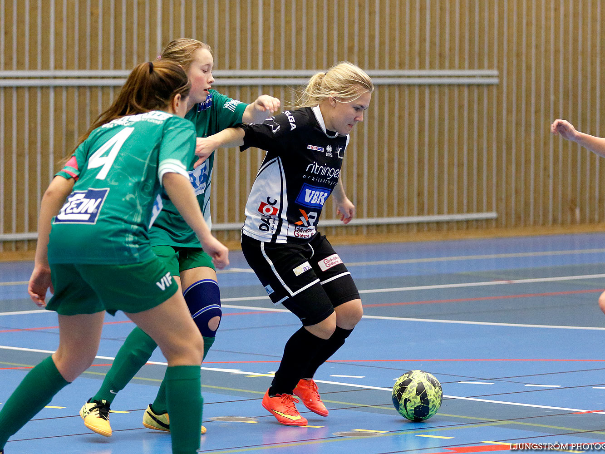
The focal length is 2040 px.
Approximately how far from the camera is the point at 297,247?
953cm

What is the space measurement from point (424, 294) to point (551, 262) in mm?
6356

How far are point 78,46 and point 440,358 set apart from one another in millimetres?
14812

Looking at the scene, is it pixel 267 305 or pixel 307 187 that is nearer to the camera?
pixel 307 187

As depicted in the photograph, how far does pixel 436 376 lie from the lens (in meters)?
11.5

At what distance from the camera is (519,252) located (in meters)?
28.3

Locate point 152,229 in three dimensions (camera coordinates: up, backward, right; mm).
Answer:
(-9, -9126, -671)

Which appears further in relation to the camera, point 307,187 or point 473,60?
point 473,60

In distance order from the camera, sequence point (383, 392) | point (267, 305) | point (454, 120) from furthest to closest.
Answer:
point (454, 120) > point (267, 305) > point (383, 392)

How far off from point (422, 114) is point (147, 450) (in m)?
24.6

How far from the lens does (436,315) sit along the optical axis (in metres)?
16.9

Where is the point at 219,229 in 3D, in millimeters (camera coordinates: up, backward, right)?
(-42, -28860, -1174)

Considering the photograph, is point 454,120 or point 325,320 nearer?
point 325,320

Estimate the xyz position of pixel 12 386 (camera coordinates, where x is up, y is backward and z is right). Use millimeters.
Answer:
(-848, -10853, -1543)

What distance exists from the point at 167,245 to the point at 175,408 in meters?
2.23

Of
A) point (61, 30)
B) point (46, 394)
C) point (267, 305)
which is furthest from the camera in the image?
point (61, 30)

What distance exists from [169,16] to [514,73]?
8.25 metres

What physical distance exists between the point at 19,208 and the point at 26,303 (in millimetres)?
7936

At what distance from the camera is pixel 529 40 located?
113ft

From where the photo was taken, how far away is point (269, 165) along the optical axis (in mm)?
9664

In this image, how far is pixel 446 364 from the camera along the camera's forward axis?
1230 centimetres

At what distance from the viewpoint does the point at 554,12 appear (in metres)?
34.9

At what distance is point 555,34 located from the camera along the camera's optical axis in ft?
115
